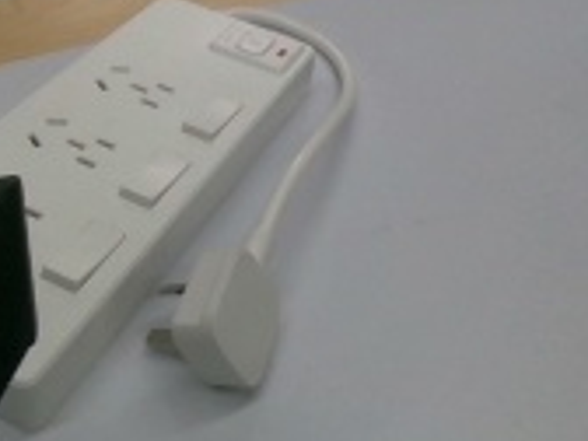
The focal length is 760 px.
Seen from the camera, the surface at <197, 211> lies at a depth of 0.289 meters.
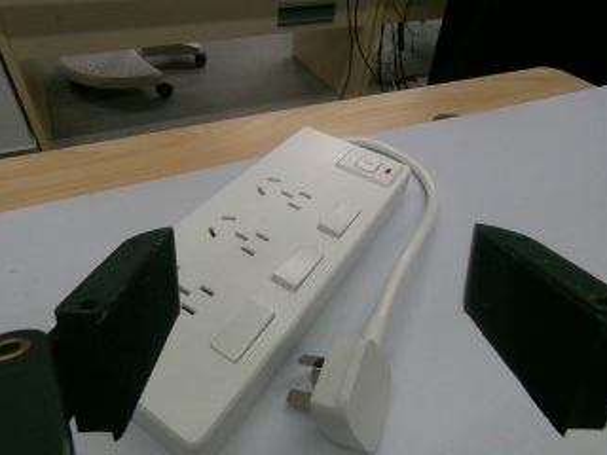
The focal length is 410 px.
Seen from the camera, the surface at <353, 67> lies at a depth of 1.607 meters.
